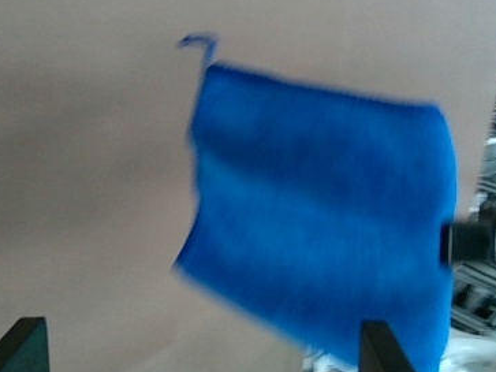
Judging by the image, how wide do you think the towel is, in millimetres? -> My estimate is 143 mm.
what is distance of the towel to the camera
[millimetres] -> It's about 300 mm away.
